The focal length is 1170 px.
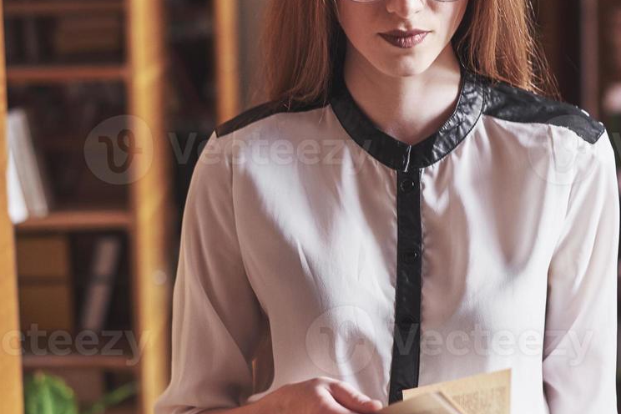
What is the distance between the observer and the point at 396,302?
4.05ft

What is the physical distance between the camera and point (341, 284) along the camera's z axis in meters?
1.23

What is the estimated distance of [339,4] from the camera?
3.97ft

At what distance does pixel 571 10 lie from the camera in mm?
4791

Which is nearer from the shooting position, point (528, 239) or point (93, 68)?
point (528, 239)

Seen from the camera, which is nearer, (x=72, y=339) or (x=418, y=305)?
(x=418, y=305)

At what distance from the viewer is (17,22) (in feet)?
10.3

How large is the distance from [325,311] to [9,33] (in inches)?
84.6

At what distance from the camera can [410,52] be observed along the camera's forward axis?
1.18 meters

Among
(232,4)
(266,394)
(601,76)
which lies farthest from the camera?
(601,76)

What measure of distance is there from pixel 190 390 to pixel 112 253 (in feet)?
6.40

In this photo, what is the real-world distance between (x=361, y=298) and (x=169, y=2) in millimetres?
2866

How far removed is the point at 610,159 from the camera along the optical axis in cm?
126

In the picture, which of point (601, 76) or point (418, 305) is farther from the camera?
point (601, 76)

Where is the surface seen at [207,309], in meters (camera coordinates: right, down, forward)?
(-0.11, 0.11, 1.28)

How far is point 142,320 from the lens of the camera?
10.1ft

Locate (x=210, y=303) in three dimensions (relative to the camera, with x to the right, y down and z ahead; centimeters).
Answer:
(-11, 10, 128)

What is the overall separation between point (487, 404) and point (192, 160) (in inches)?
110

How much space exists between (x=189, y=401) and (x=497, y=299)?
0.35m

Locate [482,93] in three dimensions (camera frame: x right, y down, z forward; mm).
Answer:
(191, -127, 1293)

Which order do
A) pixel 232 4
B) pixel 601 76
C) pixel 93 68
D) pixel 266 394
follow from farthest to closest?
pixel 601 76, pixel 232 4, pixel 93 68, pixel 266 394

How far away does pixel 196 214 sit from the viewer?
1278 millimetres

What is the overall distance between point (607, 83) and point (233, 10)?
169 centimetres
